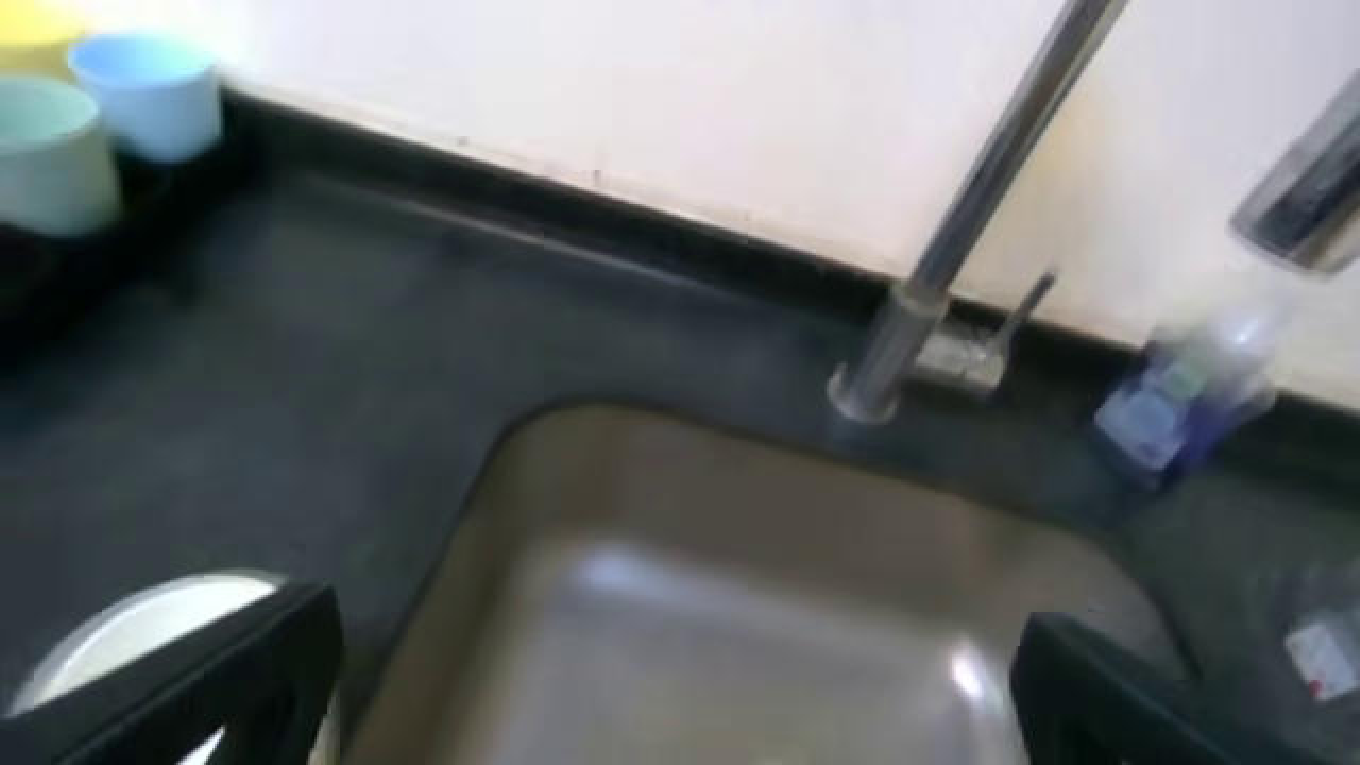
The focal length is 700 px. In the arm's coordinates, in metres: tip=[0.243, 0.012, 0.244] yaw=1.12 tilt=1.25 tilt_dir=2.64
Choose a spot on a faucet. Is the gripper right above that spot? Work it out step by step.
Faucet: at (923, 347)
Spot straight below the gripper: below the picture
Gap right in the picture ~ 0.169 m
Gap up in the picture ~ 0.261 m
Picture right, in the arm's axes = (cos(yaw), sin(yaw)) = (cos(1.12), sin(1.12)) = (0.436, 0.900)
Picture up, in the arm's axes = (-sin(yaw), cos(yaw)) = (-0.900, 0.436)
Move = gap right * picture right + gap up * picture up = 0.169 * (0.436, 0.900) + 0.261 * (-0.900, 0.436) = (-0.161, 0.266) m
Goal = tip + move = (0.243, 0.012) + (-0.161, 0.266) = (0.082, 0.278) m
Length of the move = sqrt((-0.161)**2 + 0.266**2) = 0.311 m
Lined up (within 0.02 m)? 0.311 >= 0.02, so no
